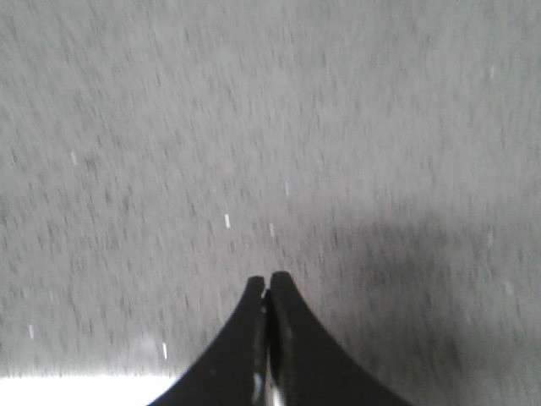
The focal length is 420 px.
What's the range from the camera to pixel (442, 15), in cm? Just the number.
30.1
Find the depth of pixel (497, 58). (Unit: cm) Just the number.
29.1
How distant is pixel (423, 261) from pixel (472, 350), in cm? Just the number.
5.4
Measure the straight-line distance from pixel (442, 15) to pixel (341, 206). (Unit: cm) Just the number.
16.2
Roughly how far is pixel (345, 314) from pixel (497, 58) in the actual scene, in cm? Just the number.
20.5
